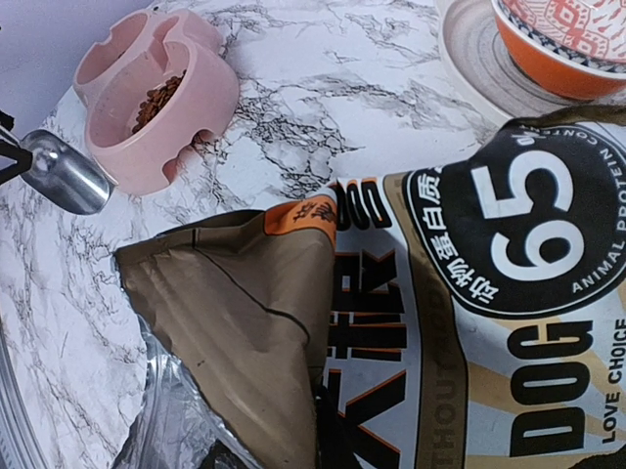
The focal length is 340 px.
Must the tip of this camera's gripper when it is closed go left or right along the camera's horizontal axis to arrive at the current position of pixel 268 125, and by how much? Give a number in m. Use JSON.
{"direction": "left", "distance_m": 0.030}

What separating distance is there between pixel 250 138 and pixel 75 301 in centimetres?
22.6

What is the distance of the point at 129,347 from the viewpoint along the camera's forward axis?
231 millimetres

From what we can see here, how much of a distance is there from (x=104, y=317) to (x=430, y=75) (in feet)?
1.091

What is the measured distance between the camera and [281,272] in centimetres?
9.8

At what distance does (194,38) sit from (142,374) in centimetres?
30.2

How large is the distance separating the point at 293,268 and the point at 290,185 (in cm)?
14.2

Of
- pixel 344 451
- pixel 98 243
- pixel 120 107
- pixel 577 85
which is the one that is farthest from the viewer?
pixel 120 107

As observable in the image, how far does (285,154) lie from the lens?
0.242 metres

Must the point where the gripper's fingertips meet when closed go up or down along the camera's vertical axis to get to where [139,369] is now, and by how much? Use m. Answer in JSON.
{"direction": "down", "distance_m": 0.054}

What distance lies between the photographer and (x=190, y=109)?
0.241m

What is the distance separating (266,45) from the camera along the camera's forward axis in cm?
29.7

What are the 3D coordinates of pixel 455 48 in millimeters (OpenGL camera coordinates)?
(115, 140, -213)

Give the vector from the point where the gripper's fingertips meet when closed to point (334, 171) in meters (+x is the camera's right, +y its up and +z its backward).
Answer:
(0.019, 0.093, -0.132)

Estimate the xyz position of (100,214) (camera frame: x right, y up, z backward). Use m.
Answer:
(-0.203, 0.017, -0.293)

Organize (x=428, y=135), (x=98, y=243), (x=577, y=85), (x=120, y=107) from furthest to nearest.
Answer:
(x=120, y=107) > (x=98, y=243) > (x=428, y=135) > (x=577, y=85)

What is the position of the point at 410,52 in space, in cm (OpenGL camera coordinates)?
(8.7, 14.8, -24.1)

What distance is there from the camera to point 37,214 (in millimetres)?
345

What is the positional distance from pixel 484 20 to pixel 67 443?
53.8cm

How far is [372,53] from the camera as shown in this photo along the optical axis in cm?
25.3

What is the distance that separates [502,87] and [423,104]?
0.061 metres

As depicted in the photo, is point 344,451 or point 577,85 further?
point 577,85

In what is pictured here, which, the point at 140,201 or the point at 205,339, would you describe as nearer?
the point at 205,339

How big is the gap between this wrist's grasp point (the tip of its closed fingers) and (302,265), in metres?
0.042

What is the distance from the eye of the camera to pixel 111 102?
0.292 m

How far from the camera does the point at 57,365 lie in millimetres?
252

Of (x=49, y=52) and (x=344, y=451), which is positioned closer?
(x=344, y=451)
